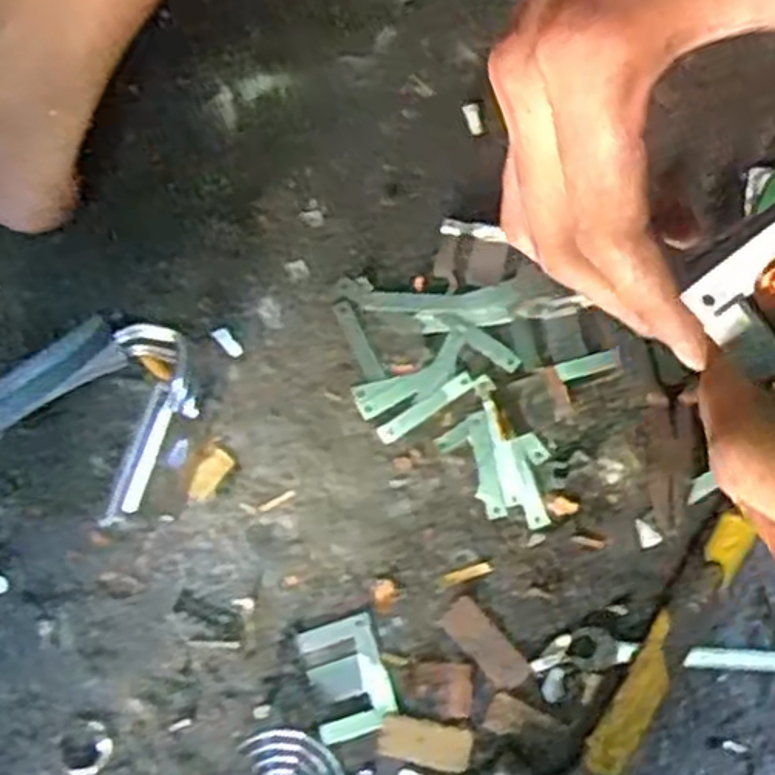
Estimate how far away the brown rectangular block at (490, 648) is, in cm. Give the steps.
Endpoints: (449, 605), (523, 685)
Actual size ≈ 6.4 cm
Apparent size = sqrt((523 - 449)^2 + (685 - 605)^2) = 109 px
Focal length ≈ 1020 px
Depth = focal length * actual size / apparent size = 1020 * 6.4 / 109 = 59.9 cm
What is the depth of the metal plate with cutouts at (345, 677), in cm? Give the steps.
Endpoints: (327, 622), (364, 736)
Actual size ≈ 7.0 cm
Apparent size = sqrt((364 - 327)^2 + (736 - 622)^2) = 120 px
Depth = focal length * actual size / apparent size = 1020 * 7.0 / 120 = 59.5 cm
